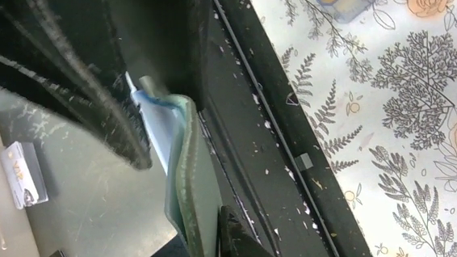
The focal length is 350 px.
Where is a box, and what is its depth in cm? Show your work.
Position in the image: (19, 157)
Edge pixels: (14, 142), (33, 204)
Size in the image = √((33 - 14)² + (204 - 142)²) = 65 px
Real size ≈ 9.1 cm
Distance from the camera = focal length · real size / size in the image = 350 · 9.1 / 65 = 49.0 cm
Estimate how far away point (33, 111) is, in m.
0.480
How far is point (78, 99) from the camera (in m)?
0.122
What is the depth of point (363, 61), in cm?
27.4
